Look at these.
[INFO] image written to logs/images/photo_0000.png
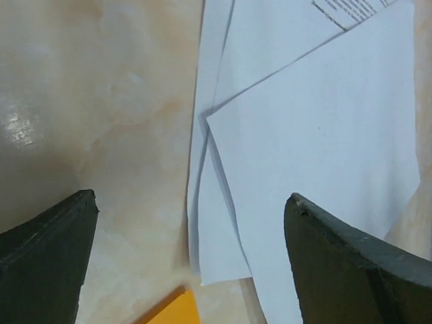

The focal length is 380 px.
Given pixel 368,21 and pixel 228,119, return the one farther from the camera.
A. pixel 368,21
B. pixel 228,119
A
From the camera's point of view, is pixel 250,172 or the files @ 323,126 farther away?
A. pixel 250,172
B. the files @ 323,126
B
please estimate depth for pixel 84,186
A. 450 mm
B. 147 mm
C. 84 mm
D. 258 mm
B
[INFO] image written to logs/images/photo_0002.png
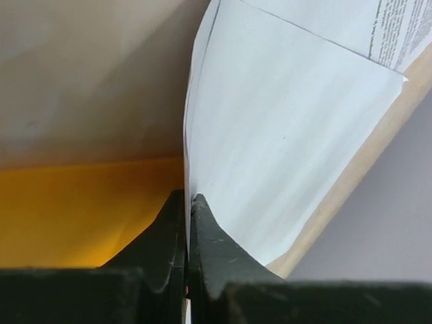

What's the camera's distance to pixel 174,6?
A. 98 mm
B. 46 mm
A
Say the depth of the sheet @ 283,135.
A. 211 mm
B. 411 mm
A
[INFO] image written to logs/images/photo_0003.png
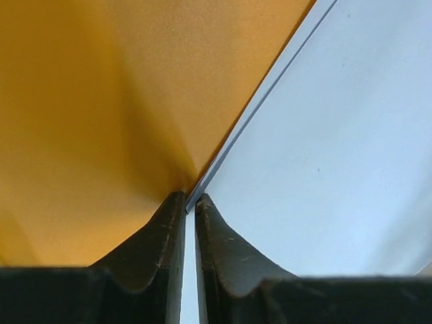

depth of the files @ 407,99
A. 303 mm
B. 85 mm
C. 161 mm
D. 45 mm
C
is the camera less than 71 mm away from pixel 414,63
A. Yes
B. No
B
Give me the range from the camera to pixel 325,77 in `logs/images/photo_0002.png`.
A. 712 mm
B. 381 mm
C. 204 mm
C
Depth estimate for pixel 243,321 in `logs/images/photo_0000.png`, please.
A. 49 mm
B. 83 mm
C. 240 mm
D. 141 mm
C
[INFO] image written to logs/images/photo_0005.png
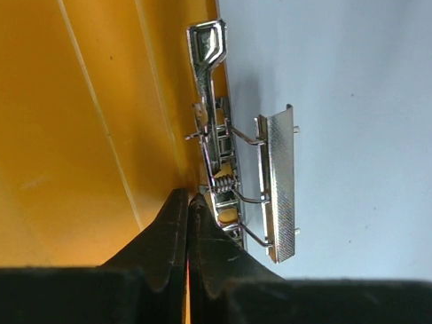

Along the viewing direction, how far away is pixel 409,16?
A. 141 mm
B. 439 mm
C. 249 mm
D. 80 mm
A
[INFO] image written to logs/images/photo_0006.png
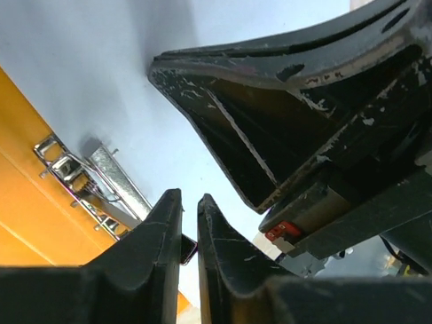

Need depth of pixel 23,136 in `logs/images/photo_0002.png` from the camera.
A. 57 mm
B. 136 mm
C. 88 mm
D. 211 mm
C
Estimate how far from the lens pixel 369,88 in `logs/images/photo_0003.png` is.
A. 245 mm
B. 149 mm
B
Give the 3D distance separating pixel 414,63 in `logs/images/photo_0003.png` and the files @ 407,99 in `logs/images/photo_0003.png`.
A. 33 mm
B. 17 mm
B
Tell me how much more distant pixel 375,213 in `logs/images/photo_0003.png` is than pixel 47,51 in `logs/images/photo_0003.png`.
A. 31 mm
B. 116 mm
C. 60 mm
B
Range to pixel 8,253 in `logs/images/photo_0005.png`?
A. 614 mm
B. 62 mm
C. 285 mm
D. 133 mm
D
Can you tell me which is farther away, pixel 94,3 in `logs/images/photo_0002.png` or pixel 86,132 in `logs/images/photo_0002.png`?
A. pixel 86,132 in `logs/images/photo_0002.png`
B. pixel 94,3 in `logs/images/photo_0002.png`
A
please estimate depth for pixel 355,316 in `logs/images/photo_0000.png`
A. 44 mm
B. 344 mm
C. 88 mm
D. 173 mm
C
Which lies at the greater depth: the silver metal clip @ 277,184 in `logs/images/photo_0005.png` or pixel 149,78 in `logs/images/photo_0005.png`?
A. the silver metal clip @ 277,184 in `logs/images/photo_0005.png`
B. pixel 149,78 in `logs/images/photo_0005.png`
A
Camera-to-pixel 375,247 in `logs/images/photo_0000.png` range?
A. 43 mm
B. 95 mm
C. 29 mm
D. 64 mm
B
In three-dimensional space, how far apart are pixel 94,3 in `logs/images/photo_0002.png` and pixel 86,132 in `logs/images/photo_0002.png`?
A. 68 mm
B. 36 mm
B
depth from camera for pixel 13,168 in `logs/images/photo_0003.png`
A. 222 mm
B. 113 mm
B
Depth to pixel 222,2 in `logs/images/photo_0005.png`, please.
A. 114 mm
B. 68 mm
A
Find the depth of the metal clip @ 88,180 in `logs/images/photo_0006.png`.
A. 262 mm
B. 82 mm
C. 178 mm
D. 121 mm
C
